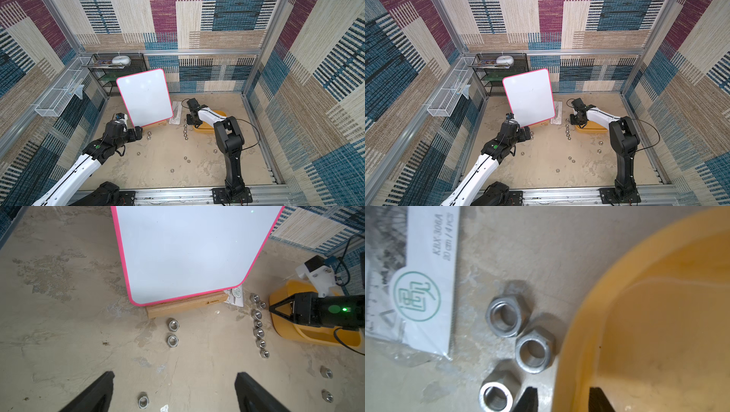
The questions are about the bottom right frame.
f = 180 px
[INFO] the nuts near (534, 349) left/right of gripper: left
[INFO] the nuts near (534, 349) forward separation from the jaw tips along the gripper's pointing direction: 3 centimetres
